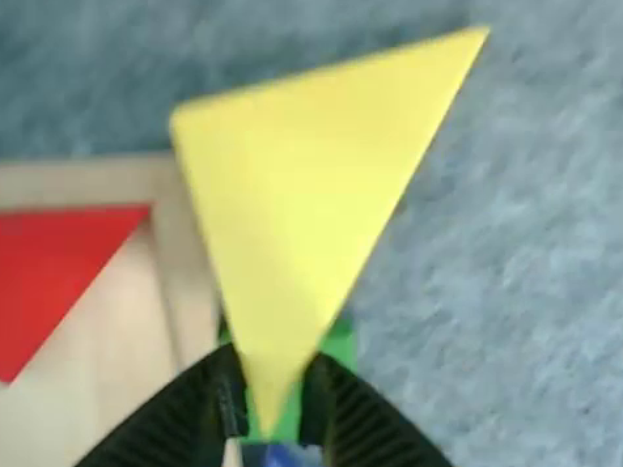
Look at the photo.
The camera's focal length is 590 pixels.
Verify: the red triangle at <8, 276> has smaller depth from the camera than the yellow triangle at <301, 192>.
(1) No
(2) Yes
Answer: (1)
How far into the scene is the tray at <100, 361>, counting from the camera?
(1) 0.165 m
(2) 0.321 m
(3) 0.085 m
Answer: (1)
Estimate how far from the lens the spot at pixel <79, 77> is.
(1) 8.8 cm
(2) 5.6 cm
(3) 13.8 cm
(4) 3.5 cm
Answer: (3)
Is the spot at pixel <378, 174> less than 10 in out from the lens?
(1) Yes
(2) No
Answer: (1)
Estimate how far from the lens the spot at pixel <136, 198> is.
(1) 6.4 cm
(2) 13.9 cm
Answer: (2)
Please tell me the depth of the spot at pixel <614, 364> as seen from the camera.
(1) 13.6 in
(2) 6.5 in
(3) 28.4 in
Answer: (2)
